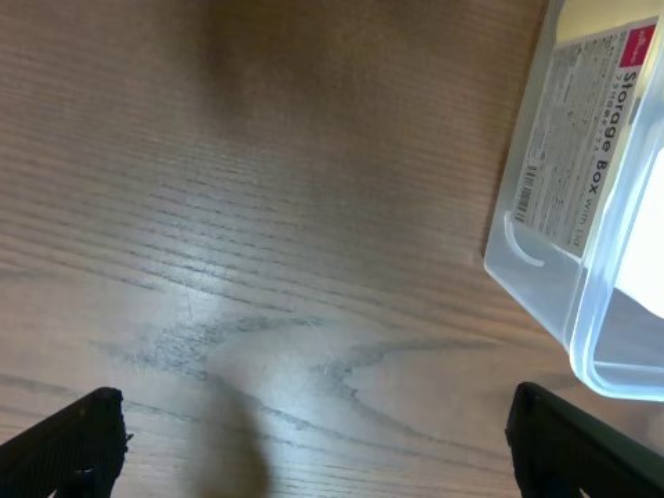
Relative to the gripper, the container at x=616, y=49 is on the right.
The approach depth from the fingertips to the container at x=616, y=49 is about 10.0 centimeters.
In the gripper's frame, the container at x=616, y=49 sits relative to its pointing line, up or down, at 6.7 centimeters up.
